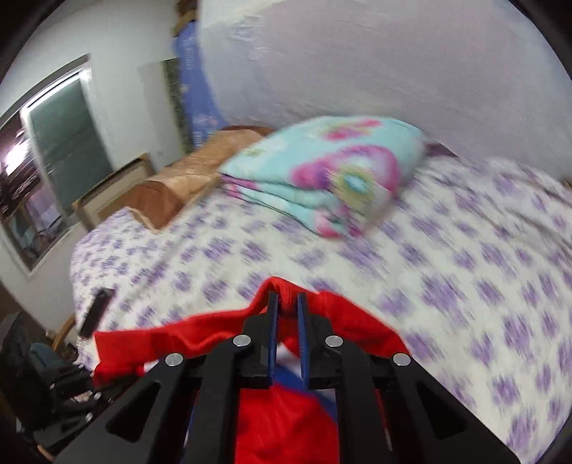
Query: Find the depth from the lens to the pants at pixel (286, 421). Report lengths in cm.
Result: 15.0
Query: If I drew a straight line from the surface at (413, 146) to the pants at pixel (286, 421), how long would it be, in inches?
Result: 23.2
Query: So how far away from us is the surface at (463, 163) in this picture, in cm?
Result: 42.3
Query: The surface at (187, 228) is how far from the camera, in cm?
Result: 50.9
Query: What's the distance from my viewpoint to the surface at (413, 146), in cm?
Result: 44.5
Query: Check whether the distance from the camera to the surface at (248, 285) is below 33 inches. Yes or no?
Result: yes
